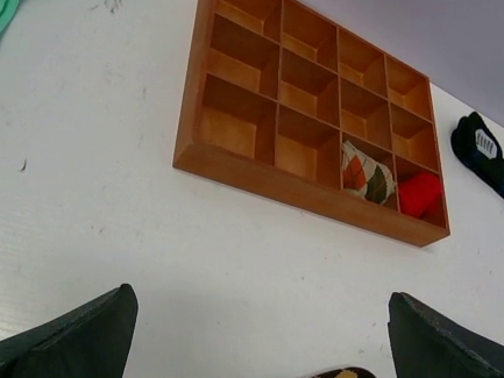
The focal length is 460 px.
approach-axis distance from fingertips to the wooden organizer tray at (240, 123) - 34 centimeters
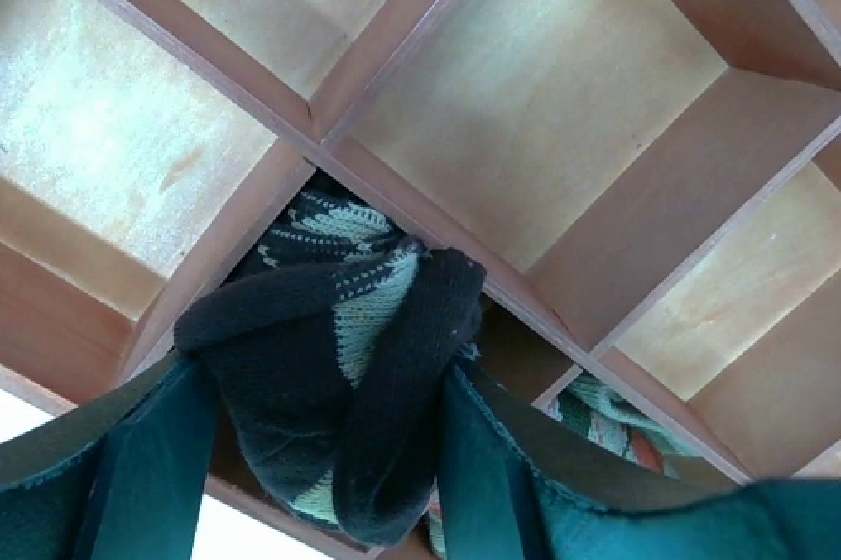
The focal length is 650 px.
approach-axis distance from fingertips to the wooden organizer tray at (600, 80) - 7 centimeters
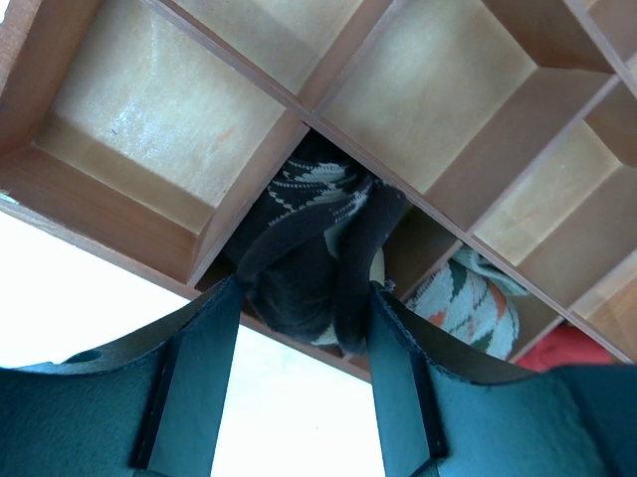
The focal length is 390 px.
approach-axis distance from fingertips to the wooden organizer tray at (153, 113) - 7 centimeters
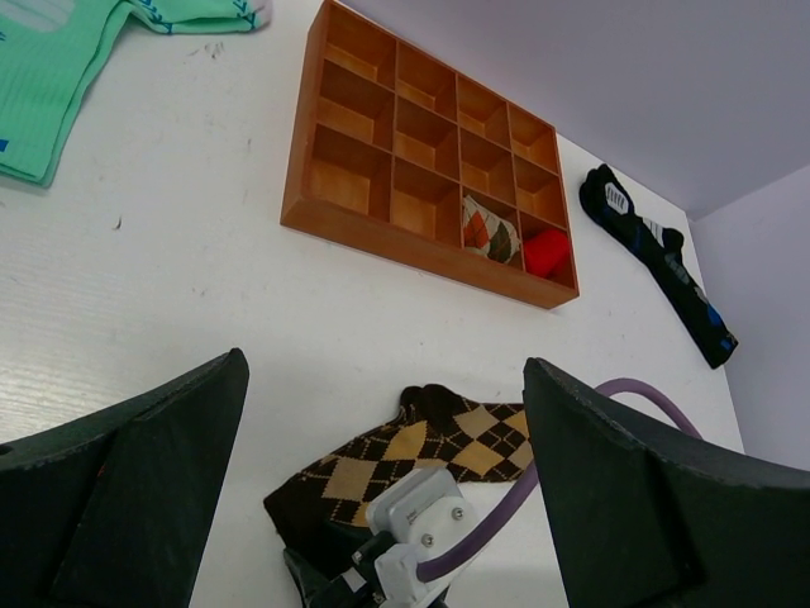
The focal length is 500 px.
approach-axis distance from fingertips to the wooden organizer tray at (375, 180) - 34 centimeters
